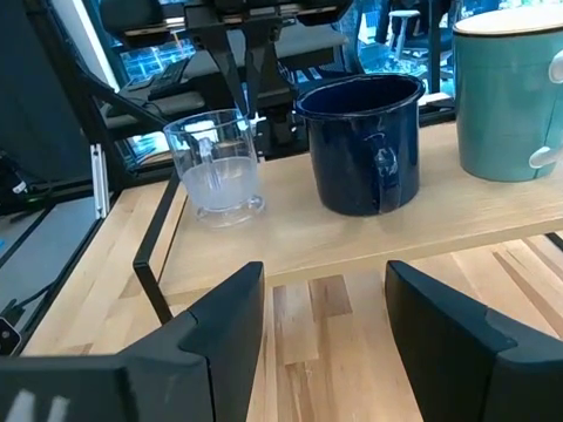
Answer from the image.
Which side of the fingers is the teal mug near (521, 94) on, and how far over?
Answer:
152 mm to the right
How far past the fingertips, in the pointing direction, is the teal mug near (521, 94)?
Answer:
about 186 mm
